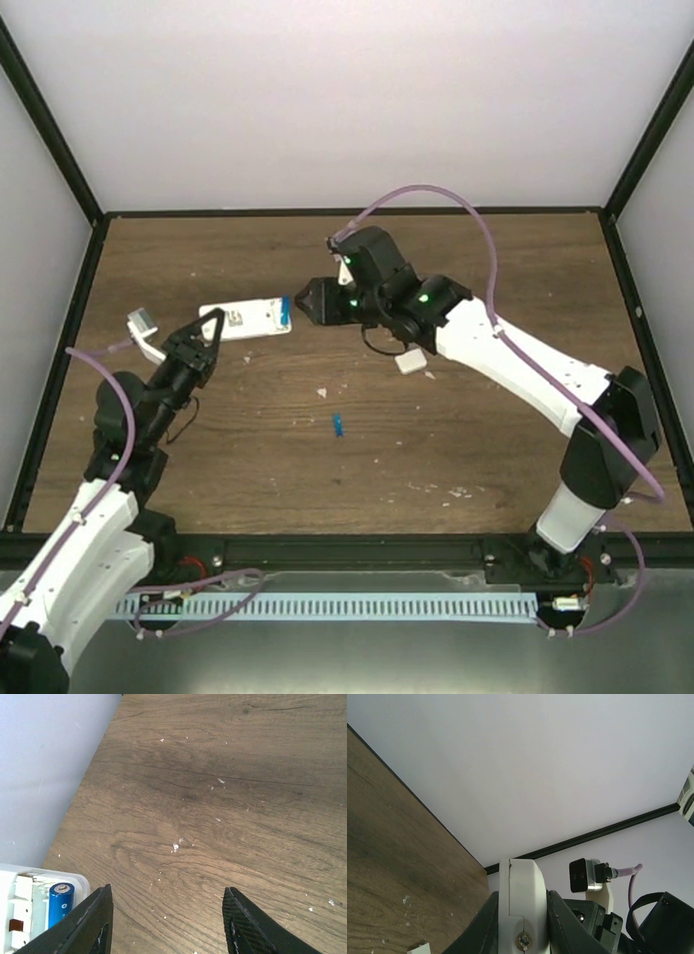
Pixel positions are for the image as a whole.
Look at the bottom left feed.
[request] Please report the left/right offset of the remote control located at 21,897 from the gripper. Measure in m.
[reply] Maybe 0.079m to the left.
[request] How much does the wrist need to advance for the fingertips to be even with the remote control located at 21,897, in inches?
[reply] Estimated 0.3in.
